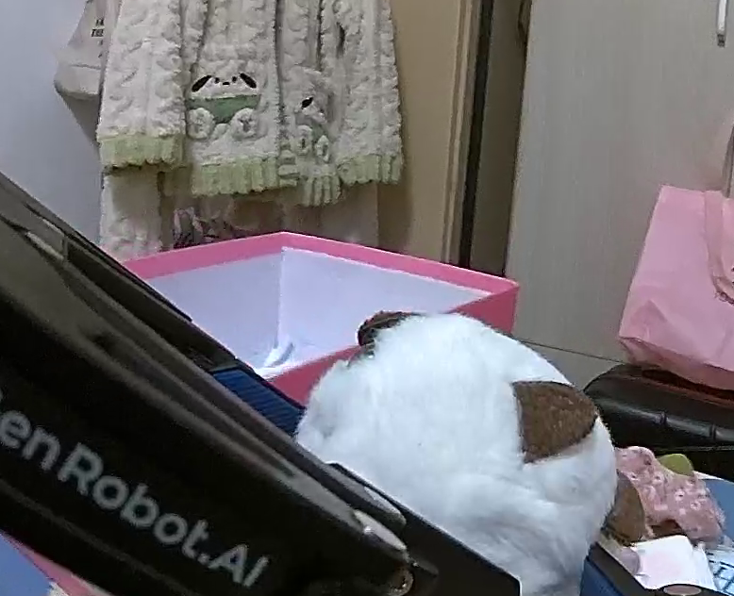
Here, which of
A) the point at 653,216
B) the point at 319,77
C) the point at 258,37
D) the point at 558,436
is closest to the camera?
the point at 558,436

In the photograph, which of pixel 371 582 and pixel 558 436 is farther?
pixel 558 436

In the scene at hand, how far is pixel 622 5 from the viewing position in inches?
39.19

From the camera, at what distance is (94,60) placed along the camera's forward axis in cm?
139.5

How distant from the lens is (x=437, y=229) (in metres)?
1.358

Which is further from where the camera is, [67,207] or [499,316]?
[67,207]

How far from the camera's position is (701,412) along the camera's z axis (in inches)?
33.84

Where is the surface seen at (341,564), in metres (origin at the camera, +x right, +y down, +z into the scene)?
(-0.003, 0.027, 0.068)

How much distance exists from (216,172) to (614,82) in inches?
24.75

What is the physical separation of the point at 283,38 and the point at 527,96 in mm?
413

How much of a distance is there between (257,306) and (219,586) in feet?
1.554

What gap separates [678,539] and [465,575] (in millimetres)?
212

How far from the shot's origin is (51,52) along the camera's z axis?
4.671 ft

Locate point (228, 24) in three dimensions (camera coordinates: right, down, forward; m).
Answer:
(-0.221, -0.432, 1.032)

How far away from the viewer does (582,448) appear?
0.413 feet

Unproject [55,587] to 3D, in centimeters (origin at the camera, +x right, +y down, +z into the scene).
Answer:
(-14.8, 12.7, 28.2)

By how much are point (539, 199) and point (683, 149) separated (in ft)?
0.826

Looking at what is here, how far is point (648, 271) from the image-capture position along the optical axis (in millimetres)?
942

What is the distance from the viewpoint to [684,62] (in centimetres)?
96.0

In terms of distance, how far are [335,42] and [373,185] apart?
296 millimetres

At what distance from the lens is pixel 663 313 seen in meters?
0.916

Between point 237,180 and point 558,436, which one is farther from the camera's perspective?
point 237,180

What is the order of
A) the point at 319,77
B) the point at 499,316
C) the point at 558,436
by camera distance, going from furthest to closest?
the point at 319,77
the point at 499,316
the point at 558,436
